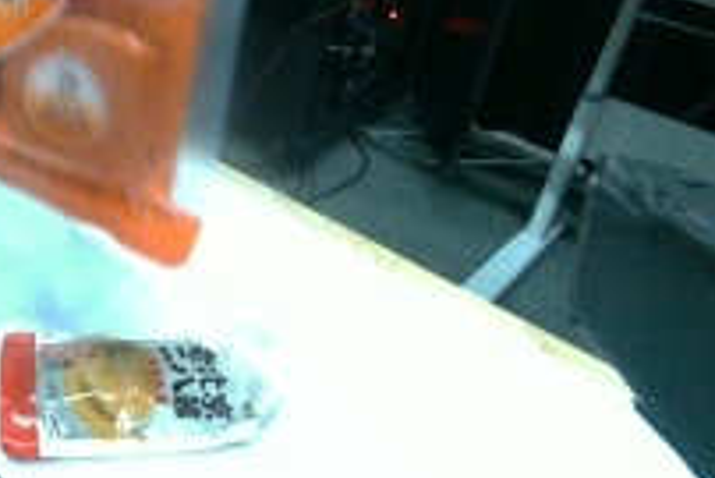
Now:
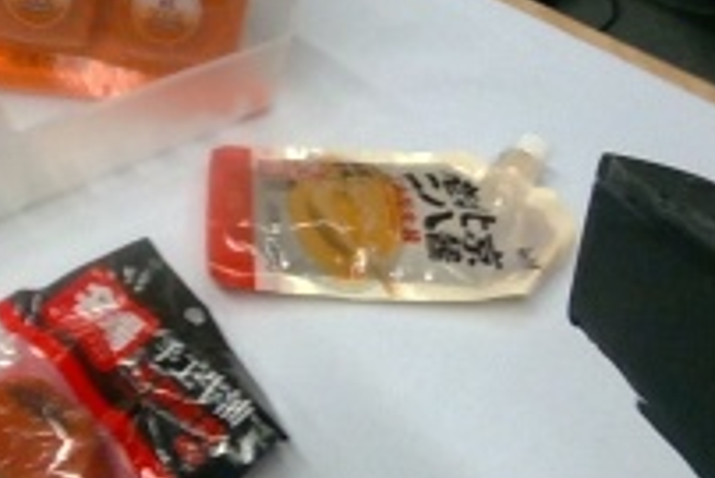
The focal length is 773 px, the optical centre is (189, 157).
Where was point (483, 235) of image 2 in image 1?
[217, 394]
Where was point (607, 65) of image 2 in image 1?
[315, 243]
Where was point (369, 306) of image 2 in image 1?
[130, 461]
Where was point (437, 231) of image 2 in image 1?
[181, 394]
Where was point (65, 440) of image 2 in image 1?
out of view
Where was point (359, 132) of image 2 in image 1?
[125, 312]
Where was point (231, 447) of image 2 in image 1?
out of view
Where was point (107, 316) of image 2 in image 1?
out of view
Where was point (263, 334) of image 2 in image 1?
out of view
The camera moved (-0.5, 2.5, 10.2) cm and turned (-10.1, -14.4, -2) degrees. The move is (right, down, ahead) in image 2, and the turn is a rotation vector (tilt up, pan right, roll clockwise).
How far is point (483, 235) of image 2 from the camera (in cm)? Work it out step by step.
Match in image 1: (217, 394)
Lens distortion: small
With the camera's turn undone = (217, 394) rotated by (10.1, 14.4, 2) degrees = (407, 261)
Disparity in x = 407 - 483 = -76 px
Pixels from centre = 407 - 189 = 218 px
Depth = (focal length * move right - pixels from centre * move ahead) / disparity = (773 * (-0.5) - 218 * 10.2) / (-76) = (-386.5 - 2223.6) / (-76) = -2610.1 / (-76) = 34.3 cm
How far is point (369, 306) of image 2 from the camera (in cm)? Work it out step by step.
Match in image 1: (130, 461)
Lens distortion: small
With the camera's turn undone = (130, 461) rotated by (10.1, 14.4, 2) degrees = (316, 315)
Disparity in x = 316 - 369 = -53 px
Pixels from centre = 316 - 189 = 127 px
Depth = (focal length * move right - pixels from centre * move ahead) / disparity = (773 * (-0.5) - 127 * 10.2) / (-53) = (-386.5 - 1295.4) / (-53) = -1681.9 / (-53) = 31.7 cm
